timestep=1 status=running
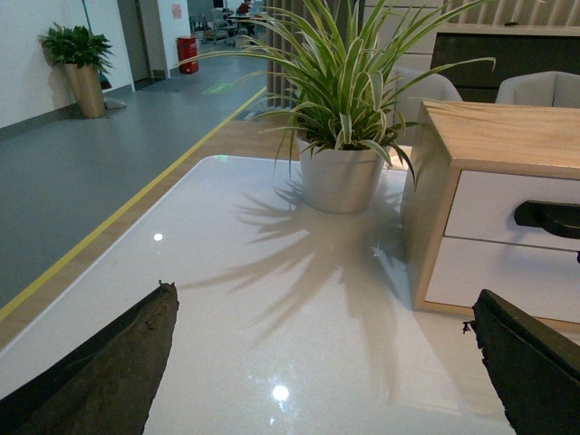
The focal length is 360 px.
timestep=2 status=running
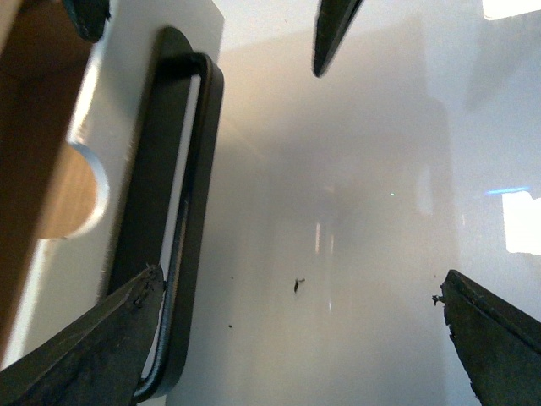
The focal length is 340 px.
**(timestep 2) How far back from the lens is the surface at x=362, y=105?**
About 0.345 metres

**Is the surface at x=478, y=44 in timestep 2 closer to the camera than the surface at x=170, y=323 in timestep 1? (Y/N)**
N

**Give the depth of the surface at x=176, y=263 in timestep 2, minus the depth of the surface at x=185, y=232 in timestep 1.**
-0.469 metres

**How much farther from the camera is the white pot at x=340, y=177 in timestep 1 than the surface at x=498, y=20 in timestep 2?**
0.311 metres

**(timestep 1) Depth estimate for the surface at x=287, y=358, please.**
About 0.403 metres

